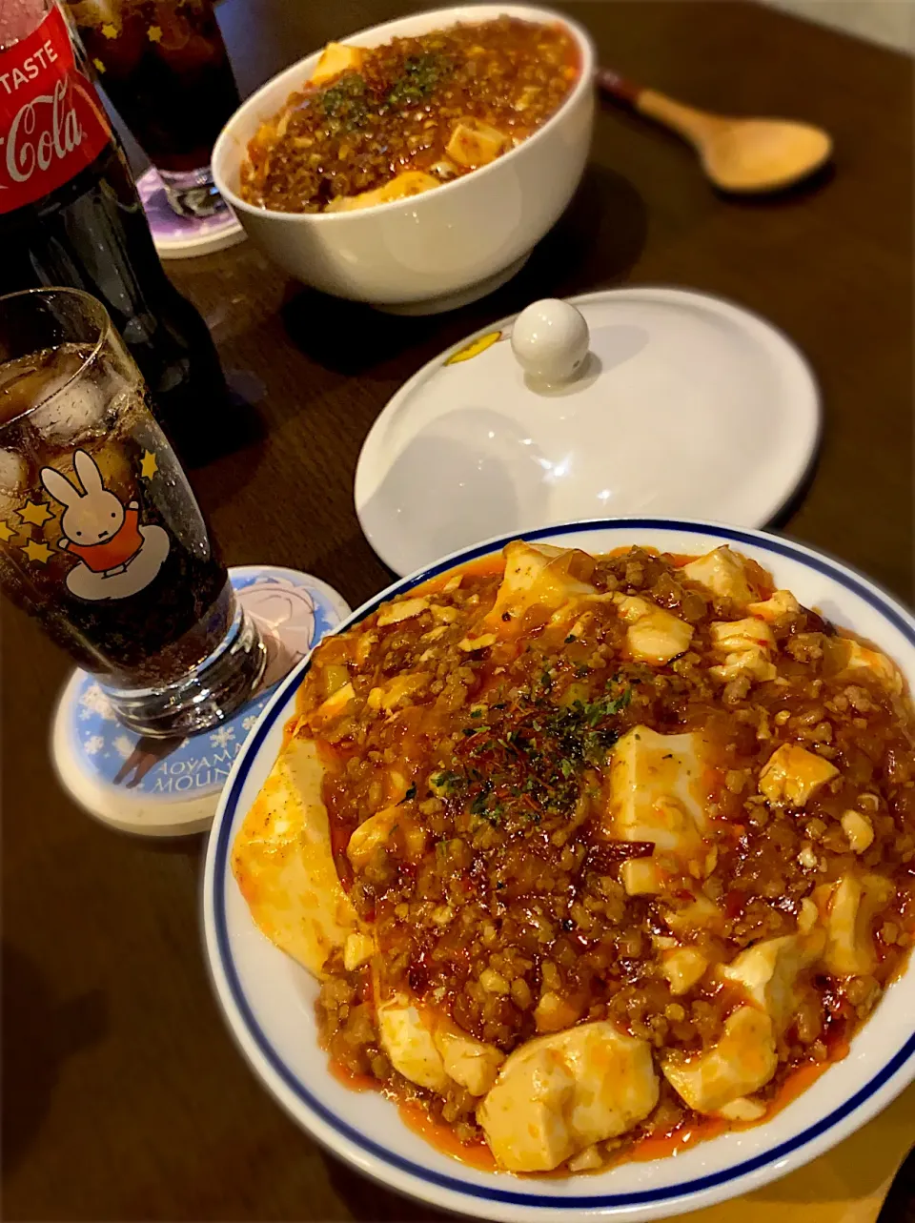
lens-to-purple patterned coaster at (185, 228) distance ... 26.6 inches.
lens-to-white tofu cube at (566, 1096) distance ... 13.4 inches.
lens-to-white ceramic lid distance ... 19.2 inches.
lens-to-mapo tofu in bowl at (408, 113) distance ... 21.8 inches.
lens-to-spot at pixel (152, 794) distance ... 18.4 inches.
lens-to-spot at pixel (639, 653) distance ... 15.1 inches.
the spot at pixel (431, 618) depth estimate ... 16.7 inches.
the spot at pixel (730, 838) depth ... 14.1 inches.
